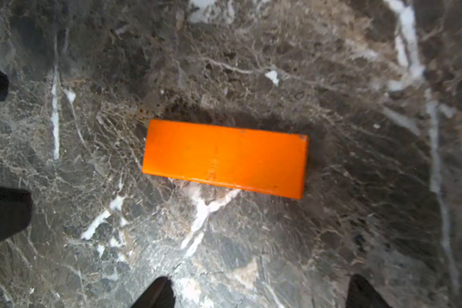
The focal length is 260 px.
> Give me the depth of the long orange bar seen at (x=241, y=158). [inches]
Approx. 5.3 inches
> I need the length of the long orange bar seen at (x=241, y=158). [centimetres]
Approx. 8.8 centimetres
